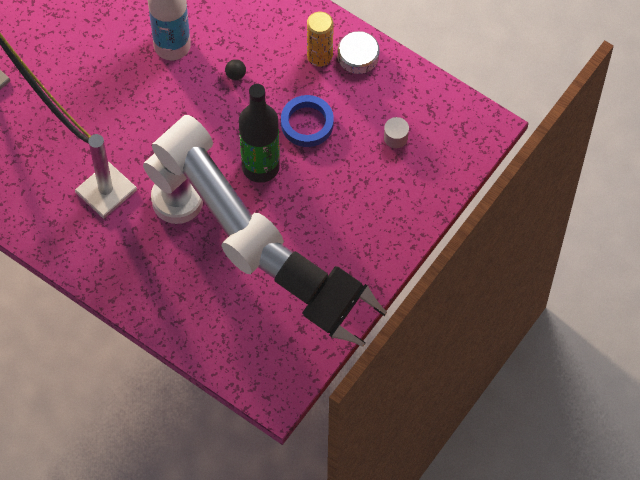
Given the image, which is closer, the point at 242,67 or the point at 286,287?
the point at 286,287

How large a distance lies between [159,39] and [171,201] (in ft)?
1.18

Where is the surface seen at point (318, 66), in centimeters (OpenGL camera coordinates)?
(-0.3, 35.4, -416.5)

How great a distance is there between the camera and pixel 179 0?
4.00 meters

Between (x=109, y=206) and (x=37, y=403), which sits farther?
(x=37, y=403)

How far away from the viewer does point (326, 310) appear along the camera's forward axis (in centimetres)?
368.9

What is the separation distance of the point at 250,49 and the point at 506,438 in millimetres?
1113

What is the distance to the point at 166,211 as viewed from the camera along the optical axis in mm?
3987

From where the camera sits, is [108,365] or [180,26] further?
[108,365]

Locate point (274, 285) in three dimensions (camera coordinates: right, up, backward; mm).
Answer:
(-88, -88, -3958)

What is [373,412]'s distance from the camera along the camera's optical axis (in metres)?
3.71

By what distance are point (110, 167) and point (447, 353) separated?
76.1 cm

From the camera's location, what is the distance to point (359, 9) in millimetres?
5135

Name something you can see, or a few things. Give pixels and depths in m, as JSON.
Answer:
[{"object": "bottle", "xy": [259, 138], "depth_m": 3.888}]

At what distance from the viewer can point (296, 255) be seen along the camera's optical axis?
3693mm

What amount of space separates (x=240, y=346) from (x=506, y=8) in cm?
159.0

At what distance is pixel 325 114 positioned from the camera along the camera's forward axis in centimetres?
409.8

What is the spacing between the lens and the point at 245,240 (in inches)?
144.78
